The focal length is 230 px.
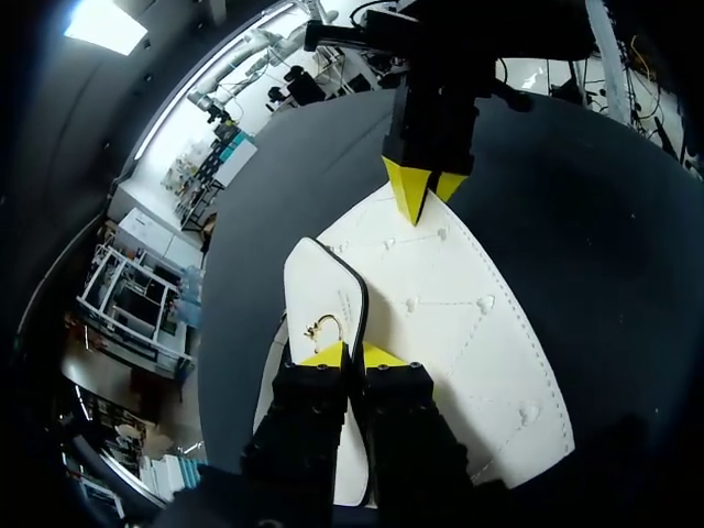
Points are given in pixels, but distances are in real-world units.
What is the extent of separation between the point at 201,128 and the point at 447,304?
19.207 feet

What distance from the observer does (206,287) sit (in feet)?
1.740

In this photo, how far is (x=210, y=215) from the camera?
15.744 ft

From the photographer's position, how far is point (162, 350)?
80.84 inches

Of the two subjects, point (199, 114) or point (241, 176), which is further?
point (199, 114)

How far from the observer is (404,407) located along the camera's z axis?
69mm

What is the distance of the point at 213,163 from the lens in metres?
4.393

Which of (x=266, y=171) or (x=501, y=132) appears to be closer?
(x=501, y=132)

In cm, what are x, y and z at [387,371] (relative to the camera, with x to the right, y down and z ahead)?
(1.4, 4.4, 8.6)

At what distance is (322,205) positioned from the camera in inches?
12.83

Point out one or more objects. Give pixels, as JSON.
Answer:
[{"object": "white bag", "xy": [463, 331]}]

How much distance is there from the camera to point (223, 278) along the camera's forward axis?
0.457 metres

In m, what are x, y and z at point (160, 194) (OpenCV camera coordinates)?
(-4.630, -1.634, 4.029)

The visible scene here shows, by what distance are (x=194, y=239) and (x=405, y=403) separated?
6.037m

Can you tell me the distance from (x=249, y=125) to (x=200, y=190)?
6.306ft

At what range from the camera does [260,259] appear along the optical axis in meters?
0.374

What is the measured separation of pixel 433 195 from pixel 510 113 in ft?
0.658

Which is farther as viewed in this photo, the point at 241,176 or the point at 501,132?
the point at 241,176
